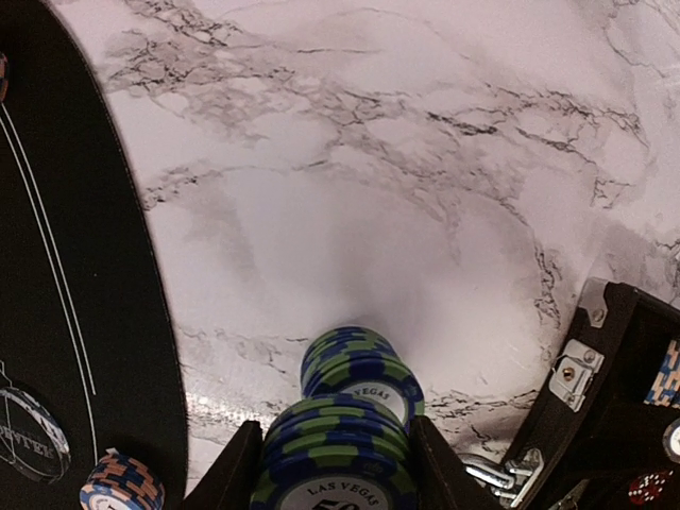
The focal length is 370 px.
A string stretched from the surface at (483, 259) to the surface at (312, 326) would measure seven centimetres.
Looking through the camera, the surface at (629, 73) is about thirteen centimetres away.
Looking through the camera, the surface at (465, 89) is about thirteen centimetres away.
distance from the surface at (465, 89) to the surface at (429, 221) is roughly six centimetres
